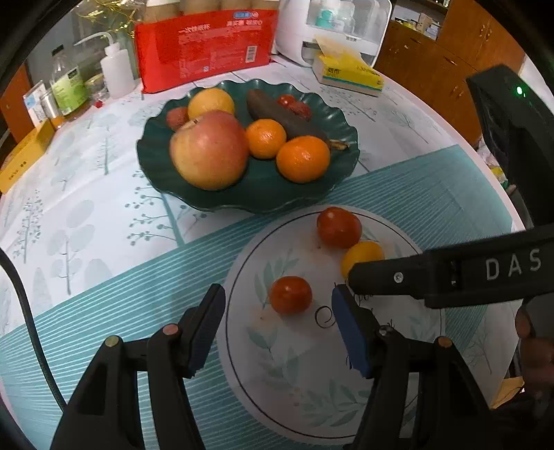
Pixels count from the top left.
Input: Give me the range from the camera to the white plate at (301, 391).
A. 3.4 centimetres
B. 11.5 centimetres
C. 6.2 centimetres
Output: B
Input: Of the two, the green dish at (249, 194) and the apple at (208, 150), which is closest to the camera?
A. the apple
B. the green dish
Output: A
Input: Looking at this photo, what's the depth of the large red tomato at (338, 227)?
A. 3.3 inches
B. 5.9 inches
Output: B
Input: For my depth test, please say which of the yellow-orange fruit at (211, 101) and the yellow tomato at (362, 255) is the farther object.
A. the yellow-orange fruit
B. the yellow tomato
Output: A
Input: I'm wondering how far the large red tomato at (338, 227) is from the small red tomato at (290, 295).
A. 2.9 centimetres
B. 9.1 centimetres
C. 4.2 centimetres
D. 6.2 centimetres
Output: D
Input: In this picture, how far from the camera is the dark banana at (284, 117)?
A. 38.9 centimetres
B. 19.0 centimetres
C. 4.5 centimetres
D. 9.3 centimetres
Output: B
